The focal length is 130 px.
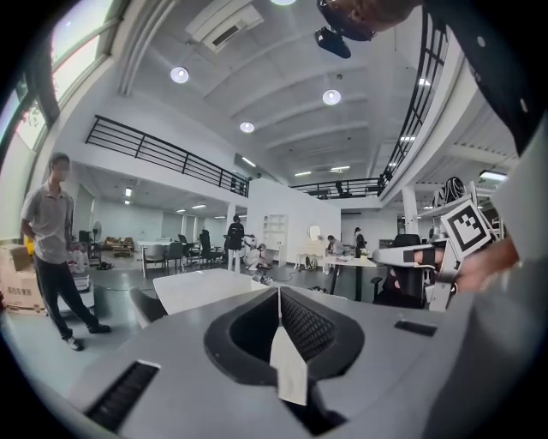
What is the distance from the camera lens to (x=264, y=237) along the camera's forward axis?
16.605ft

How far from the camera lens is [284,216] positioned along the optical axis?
187.24 inches

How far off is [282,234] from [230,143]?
4.515 metres

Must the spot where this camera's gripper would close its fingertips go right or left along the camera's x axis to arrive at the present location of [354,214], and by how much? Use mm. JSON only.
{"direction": "right", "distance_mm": 3530}

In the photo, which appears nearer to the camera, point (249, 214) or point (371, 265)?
point (371, 265)

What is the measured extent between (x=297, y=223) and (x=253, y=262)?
2.012 meters

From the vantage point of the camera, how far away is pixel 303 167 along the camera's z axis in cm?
803.7

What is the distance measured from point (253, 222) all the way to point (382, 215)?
580.7 centimetres

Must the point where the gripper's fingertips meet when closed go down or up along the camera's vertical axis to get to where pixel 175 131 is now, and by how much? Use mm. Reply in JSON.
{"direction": "up", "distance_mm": 2928}

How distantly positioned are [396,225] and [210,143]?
8.597 m

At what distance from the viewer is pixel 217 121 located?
4243 millimetres

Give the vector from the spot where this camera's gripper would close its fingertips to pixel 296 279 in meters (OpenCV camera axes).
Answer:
(0.509, 1.446, 3.045)

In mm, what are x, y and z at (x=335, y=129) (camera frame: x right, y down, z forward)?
(2649, -4180, 4829)

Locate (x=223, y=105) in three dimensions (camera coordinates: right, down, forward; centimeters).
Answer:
(-213.6, -463.3, 389.2)

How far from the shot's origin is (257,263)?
3.786m

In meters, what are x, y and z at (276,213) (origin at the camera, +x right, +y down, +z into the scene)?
(-0.021, -0.279, 4.947)

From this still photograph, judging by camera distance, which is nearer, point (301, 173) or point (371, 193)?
point (371, 193)

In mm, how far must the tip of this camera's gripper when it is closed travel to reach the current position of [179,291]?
865

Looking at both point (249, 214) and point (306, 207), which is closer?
point (306, 207)

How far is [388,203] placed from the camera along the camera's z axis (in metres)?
3.932

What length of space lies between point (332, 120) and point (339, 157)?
2.585m

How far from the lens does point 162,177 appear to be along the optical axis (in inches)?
109.27

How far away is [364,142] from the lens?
5159mm

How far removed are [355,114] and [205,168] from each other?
632.8 centimetres

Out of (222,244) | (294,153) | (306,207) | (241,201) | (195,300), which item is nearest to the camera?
(195,300)

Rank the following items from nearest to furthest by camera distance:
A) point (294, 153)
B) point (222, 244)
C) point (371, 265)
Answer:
point (371, 265), point (294, 153), point (222, 244)

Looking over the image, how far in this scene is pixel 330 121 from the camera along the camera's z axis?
4.493m
